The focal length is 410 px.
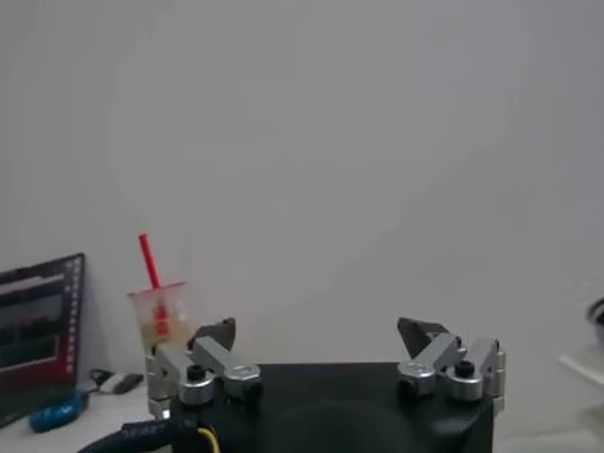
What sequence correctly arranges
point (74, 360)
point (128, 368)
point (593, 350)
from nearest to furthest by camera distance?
point (593, 350), point (74, 360), point (128, 368)

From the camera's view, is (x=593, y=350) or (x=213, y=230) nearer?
(x=593, y=350)

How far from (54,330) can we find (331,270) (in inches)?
20.46

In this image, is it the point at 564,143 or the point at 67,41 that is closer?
the point at 564,143

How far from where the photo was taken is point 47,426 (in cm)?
47.2

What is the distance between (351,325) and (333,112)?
0.359 metres

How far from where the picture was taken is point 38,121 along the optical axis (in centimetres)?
79.4

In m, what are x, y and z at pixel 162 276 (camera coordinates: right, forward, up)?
(-0.258, 0.744, -0.092)

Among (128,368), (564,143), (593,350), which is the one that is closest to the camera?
(593,350)

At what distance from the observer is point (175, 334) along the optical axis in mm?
591

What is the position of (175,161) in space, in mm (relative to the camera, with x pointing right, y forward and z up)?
(-233, 740, 118)

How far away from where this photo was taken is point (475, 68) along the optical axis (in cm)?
64.6

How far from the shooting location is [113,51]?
2.501ft

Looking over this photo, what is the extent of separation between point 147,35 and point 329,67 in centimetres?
35.2

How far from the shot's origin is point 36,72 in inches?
31.22

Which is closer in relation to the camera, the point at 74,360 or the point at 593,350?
the point at 593,350

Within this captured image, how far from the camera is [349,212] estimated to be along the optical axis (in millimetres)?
681

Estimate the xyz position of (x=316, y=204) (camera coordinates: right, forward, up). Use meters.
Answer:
(0.025, 0.691, 0.036)

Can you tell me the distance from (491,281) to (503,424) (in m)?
0.225

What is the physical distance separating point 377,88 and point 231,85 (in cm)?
25.5

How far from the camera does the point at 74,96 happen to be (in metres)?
0.779

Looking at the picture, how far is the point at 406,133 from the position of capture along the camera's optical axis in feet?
2.183

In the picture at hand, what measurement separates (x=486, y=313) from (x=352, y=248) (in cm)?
23.4
